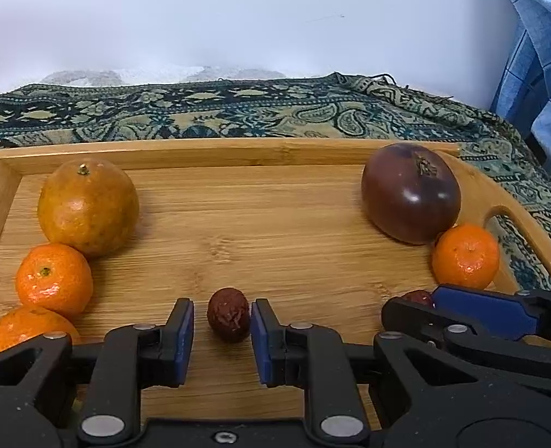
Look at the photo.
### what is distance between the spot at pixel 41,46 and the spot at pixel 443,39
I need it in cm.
55.2cm.

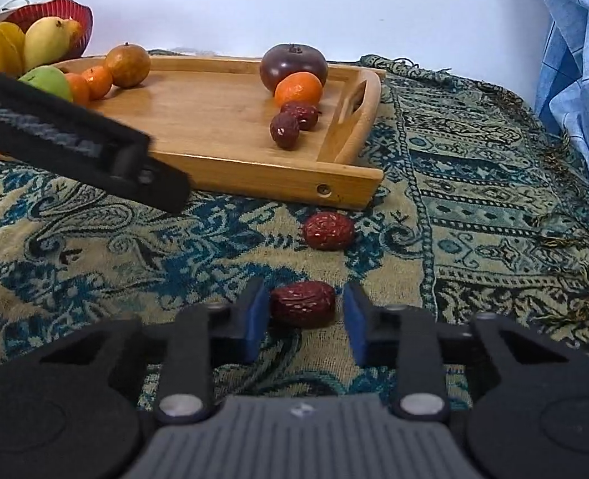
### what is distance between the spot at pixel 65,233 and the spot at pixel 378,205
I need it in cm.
18.8cm.

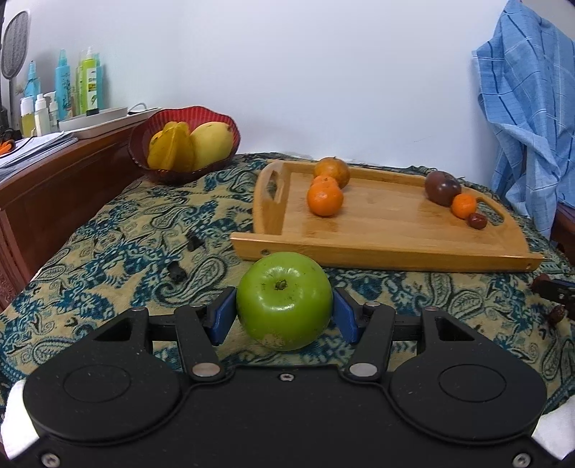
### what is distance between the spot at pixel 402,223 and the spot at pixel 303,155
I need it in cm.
42.5cm.

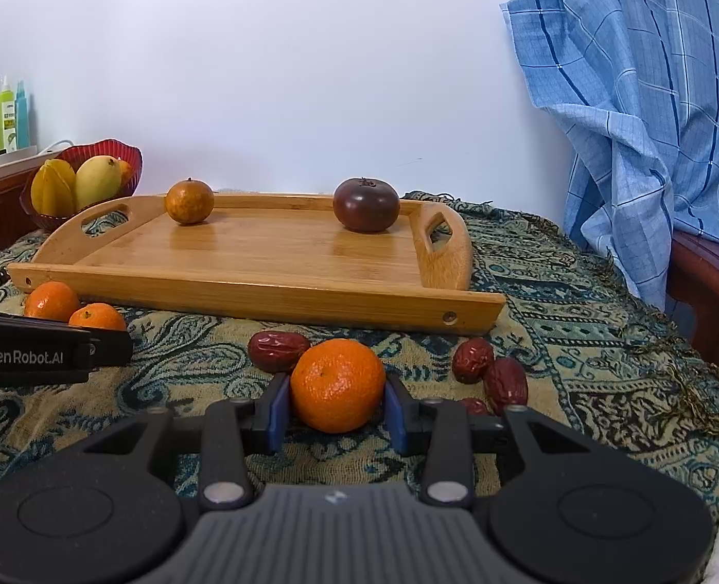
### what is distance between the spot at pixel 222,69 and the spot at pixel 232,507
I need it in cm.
73.3cm.

